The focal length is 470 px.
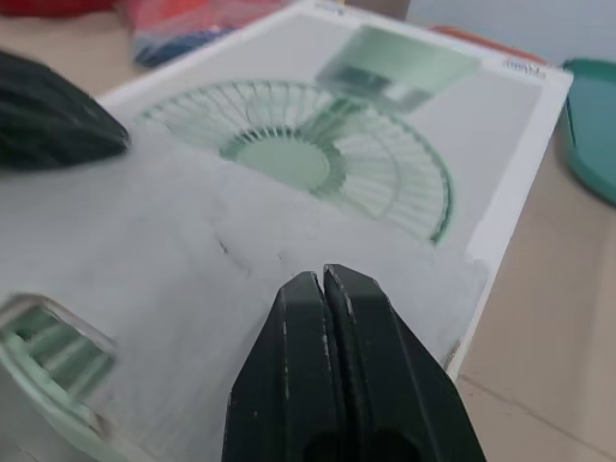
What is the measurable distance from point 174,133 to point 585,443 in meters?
0.196

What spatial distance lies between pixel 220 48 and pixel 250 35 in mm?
22

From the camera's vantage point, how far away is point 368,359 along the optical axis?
2.59 inches

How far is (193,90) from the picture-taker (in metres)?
0.183

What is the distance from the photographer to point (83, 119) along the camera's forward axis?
13.2 cm

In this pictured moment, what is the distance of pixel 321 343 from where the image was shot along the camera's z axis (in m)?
0.070

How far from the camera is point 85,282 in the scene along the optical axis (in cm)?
10.4

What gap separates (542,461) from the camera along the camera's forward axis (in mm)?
181

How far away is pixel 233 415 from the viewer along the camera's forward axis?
6.2 cm

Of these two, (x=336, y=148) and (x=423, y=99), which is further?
(x=423, y=99)

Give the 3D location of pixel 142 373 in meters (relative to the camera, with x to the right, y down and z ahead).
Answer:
(-0.032, 0.028, 0.089)

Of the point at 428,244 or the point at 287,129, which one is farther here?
the point at 287,129

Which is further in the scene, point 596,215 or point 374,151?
point 596,215

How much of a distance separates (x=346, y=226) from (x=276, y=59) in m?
0.111

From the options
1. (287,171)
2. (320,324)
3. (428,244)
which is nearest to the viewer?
(320,324)

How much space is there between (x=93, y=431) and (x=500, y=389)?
0.173 metres

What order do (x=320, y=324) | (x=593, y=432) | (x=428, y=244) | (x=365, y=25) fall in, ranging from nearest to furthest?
(x=320, y=324) → (x=428, y=244) → (x=593, y=432) → (x=365, y=25)

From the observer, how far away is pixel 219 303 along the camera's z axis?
104 millimetres

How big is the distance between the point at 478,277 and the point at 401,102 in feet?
0.311

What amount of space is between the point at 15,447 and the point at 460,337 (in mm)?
151

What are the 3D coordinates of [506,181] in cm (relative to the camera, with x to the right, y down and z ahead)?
(6.5, -1.6, 16.0)

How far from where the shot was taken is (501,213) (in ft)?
0.483

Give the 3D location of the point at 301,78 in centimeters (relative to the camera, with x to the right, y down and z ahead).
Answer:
(-0.3, -6.4, 19.9)
